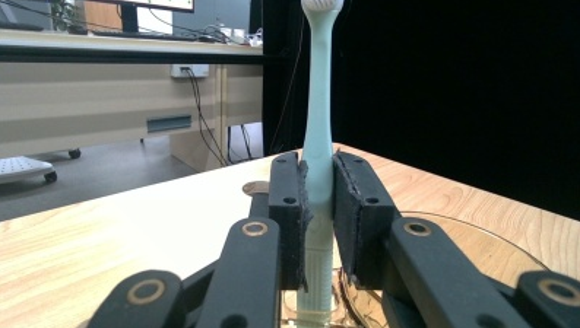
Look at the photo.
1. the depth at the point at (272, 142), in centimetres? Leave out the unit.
157.6
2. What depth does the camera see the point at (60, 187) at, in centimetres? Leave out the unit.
158.7
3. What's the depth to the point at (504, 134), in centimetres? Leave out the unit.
94.5
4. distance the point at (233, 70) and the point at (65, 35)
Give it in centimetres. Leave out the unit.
71.9
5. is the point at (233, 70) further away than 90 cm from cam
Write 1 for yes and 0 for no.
1
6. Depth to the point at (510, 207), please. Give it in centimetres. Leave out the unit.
39.7
